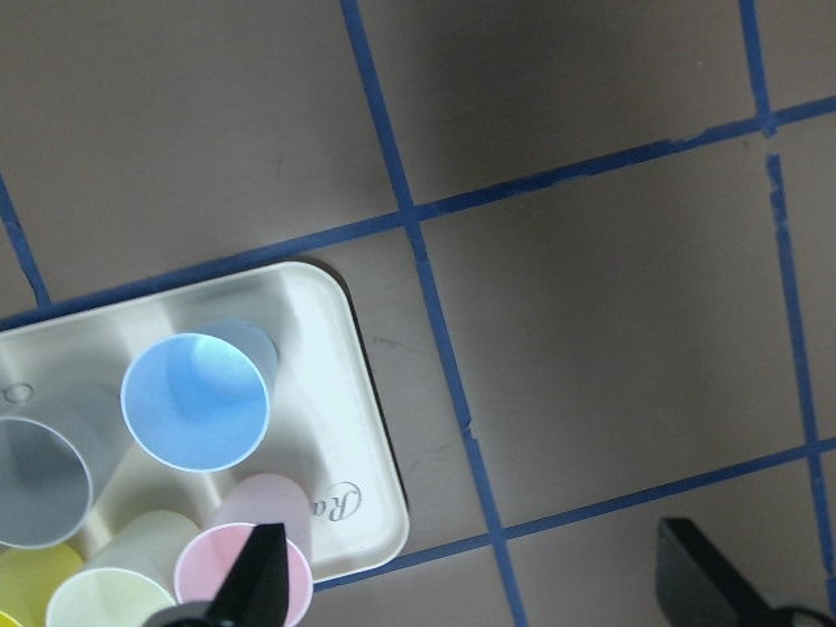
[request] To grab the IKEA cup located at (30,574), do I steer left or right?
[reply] left
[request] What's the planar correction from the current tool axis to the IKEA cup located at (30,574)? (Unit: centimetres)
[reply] 25.8 cm to the left and 12.7 cm down
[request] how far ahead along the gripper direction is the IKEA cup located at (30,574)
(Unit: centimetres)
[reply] approx. 20.0 cm
